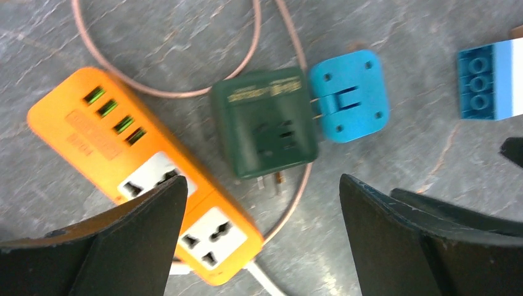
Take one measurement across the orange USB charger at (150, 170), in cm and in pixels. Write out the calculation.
Actual size ~ 15.8 cm
Endpoints: (56, 88), (251, 259)
Size in the image = sqrt((251 - 56)**2 + (259 - 88)**2) = 259 px
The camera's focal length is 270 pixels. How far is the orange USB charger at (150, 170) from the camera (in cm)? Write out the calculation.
Depth = focal length * actual size / size in the image = 270 * 15.8 / 259 = 16.5 cm
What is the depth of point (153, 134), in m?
0.160
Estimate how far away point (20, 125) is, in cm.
16.9
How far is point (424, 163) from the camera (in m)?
0.249
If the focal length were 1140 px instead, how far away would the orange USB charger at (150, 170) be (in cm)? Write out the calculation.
Depth = focal length * actual size / size in the image = 1140 * 15.8 / 259 = 69.5 cm
